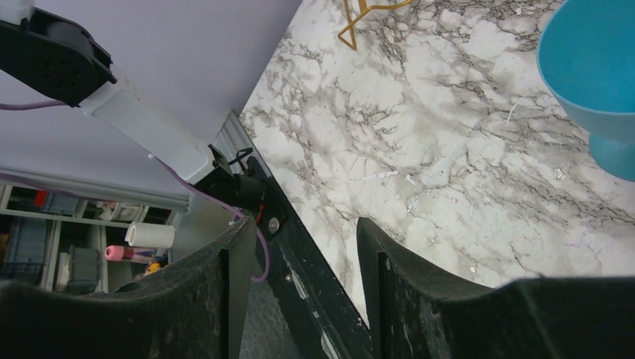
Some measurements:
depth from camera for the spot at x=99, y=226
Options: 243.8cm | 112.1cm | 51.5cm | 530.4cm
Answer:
243.8cm
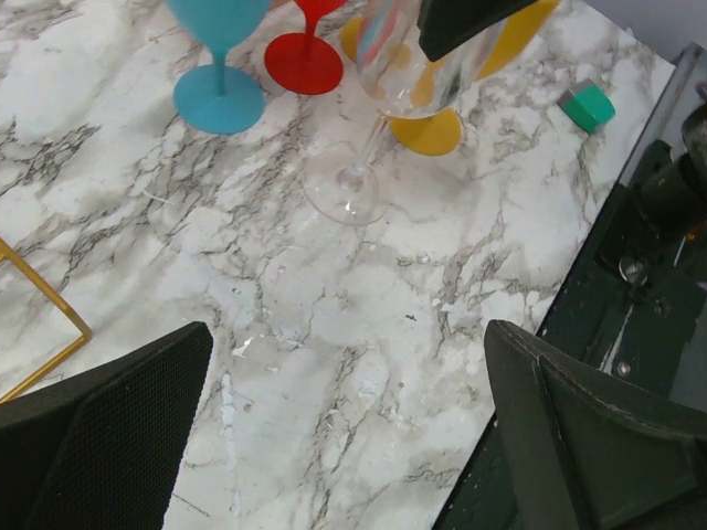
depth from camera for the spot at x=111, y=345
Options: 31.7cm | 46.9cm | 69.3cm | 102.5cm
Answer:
31.7cm
